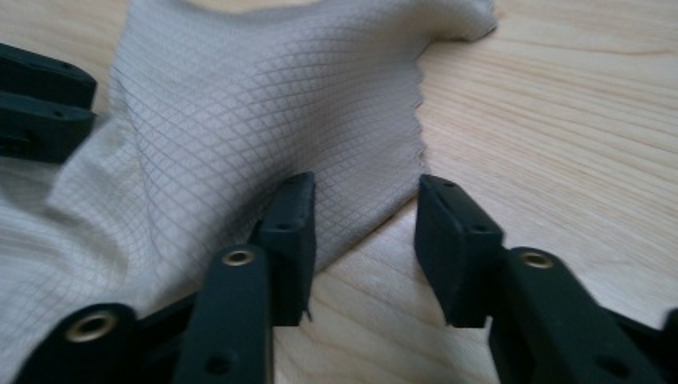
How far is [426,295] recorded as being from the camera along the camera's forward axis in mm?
103

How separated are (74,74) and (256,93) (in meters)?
0.11

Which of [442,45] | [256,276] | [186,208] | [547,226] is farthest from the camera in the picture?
[442,45]

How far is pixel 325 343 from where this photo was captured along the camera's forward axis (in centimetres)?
10.0

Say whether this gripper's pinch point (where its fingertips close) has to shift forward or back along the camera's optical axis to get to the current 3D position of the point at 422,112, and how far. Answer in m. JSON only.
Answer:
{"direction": "forward", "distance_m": 0.021}

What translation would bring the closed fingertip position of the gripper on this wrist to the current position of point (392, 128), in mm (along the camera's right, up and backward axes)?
(9, 28, -5)

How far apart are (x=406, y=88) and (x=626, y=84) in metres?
0.08

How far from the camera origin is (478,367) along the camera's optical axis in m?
0.09

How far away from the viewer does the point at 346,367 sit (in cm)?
9.6

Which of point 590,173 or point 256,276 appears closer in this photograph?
point 256,276

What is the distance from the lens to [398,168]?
107 mm

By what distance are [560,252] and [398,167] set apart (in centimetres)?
5.5

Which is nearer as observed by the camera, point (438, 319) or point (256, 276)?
point (256, 276)

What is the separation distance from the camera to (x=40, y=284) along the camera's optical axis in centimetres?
9.7

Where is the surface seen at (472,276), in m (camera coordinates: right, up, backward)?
(0.027, -0.017, -0.070)

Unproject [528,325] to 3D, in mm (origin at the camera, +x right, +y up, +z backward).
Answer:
(31, -22, -56)

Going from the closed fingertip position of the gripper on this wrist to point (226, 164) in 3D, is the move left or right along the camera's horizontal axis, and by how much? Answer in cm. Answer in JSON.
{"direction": "left", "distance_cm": 3.6}

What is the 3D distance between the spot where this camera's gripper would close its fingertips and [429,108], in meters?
0.05

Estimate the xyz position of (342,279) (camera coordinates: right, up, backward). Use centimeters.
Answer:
(0.1, -2.7, -10.9)

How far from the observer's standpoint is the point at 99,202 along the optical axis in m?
0.11

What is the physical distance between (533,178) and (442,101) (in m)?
0.04

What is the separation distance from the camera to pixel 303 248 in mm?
72

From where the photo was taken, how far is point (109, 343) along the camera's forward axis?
0.171 feet

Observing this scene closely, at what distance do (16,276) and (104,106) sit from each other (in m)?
0.09

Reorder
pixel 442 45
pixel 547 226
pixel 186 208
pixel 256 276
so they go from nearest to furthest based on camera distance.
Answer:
pixel 256 276
pixel 186 208
pixel 547 226
pixel 442 45

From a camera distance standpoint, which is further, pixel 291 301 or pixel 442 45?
pixel 442 45

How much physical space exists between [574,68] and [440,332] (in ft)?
0.39
